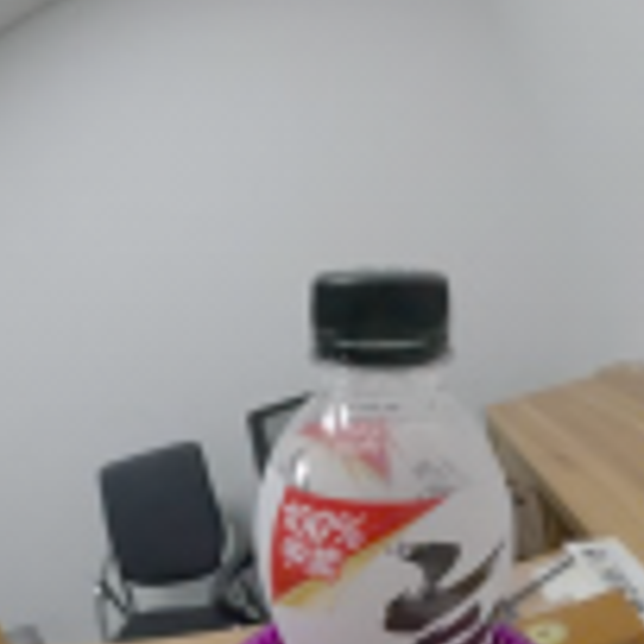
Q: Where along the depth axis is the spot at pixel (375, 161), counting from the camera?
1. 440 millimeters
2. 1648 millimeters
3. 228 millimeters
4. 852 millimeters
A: 2.
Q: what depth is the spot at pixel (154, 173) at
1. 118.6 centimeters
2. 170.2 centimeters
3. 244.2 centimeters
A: 2.
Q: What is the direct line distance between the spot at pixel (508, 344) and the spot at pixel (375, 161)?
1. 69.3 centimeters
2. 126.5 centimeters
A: 1.
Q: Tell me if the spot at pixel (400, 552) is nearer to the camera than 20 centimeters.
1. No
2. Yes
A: 2.
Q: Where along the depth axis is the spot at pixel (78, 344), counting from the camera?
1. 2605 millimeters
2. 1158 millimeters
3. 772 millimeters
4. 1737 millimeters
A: 4.
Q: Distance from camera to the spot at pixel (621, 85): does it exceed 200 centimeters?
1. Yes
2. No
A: 2.
